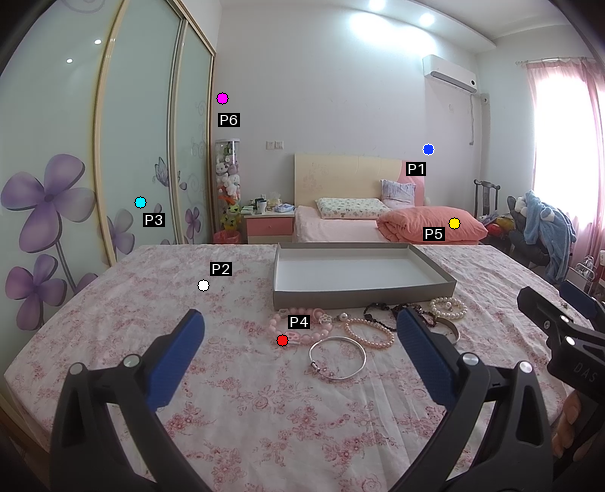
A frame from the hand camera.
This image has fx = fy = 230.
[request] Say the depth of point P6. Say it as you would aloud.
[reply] seventy-eight inches
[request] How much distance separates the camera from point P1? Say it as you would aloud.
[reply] ninety-one inches
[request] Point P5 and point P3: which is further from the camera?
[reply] point P5
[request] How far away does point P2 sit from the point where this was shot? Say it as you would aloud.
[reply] sixteen inches
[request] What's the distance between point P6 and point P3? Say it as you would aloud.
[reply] sixty-three inches
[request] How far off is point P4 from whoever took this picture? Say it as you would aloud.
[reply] eleven inches
